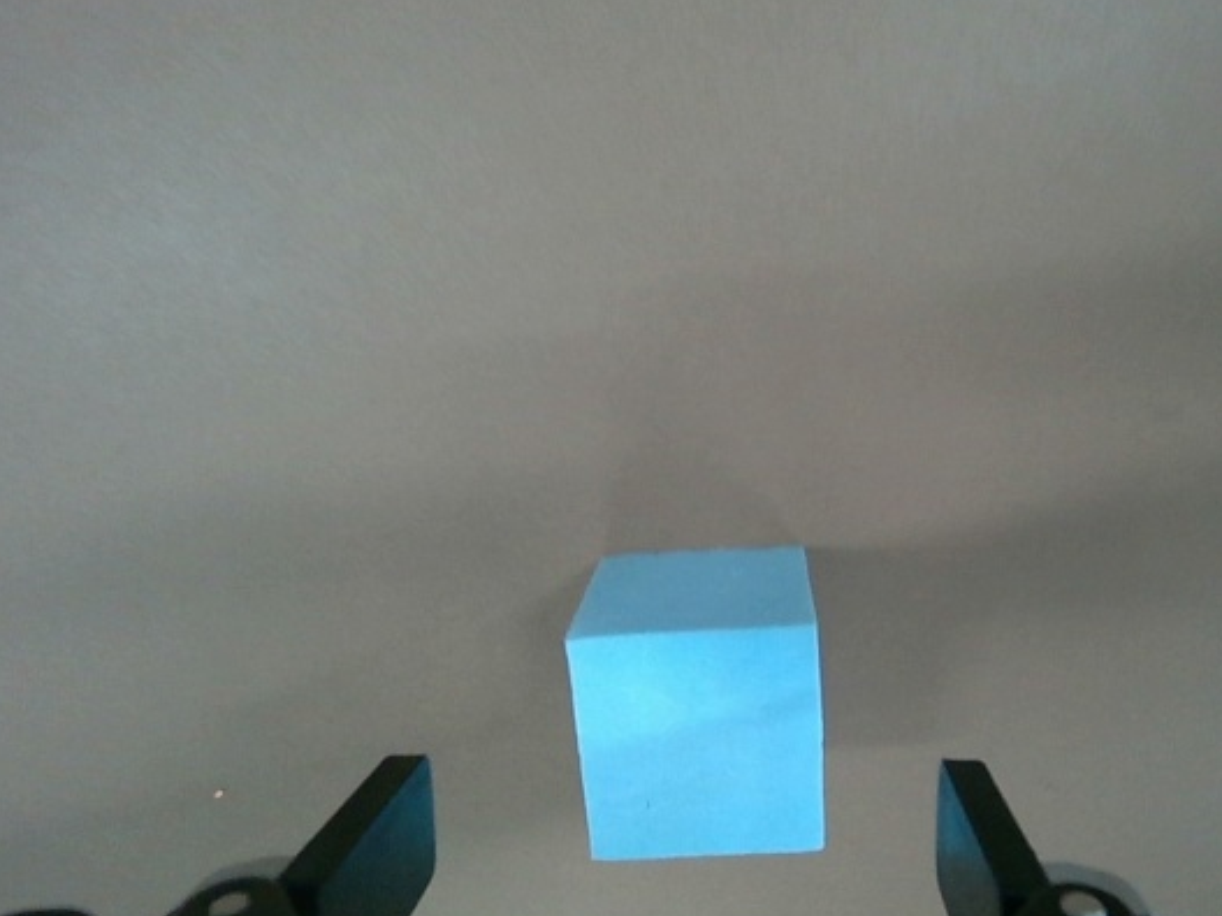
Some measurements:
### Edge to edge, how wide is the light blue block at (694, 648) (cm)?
5.7 centimetres

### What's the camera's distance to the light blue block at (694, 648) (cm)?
20.7 centimetres

